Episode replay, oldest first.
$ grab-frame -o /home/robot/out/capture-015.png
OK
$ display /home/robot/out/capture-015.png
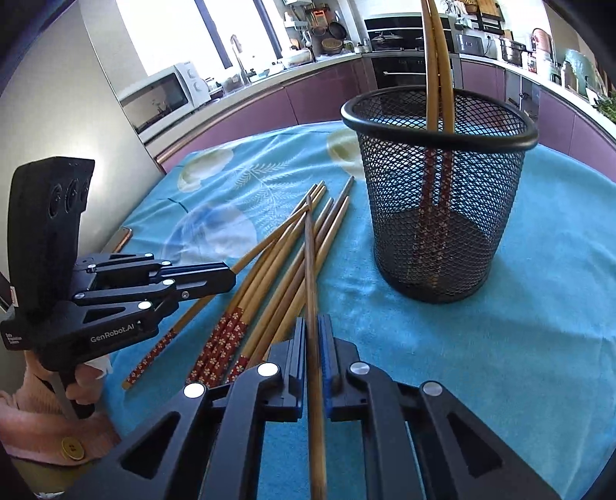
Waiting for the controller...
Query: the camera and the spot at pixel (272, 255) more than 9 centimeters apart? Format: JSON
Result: {"value": true}
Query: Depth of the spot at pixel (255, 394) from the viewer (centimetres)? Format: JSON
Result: {"value_cm": 7}
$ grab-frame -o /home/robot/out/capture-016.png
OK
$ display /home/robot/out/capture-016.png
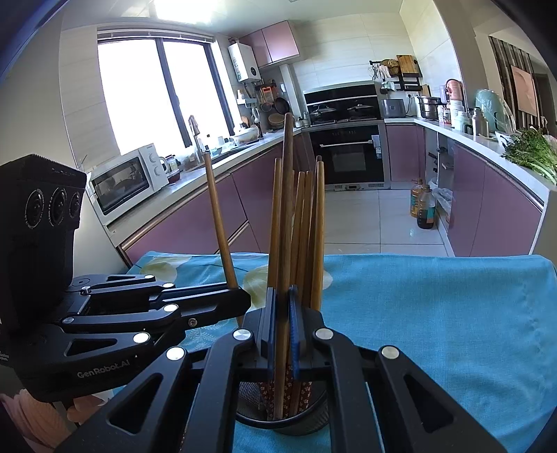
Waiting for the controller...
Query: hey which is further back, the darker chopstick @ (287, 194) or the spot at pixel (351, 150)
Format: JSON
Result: {"value": "spot at pixel (351, 150)"}
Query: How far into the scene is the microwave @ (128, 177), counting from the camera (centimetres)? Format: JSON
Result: {"value_cm": 74}
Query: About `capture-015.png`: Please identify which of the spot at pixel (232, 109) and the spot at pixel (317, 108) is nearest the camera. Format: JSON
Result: {"value": "spot at pixel (232, 109)"}
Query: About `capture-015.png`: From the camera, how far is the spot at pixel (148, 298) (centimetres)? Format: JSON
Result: {"value_cm": 11}
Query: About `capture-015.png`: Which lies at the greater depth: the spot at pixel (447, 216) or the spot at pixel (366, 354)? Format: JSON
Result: {"value": "spot at pixel (366, 354)"}
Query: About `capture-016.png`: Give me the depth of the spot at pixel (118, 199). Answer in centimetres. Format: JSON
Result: {"value_cm": 71}
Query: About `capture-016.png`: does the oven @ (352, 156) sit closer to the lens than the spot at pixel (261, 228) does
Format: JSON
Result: {"value": false}
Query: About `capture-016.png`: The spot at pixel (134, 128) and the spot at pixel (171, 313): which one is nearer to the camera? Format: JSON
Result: {"value": "spot at pixel (171, 313)"}
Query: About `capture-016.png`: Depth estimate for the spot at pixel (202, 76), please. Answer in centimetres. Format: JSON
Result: {"value_cm": 164}
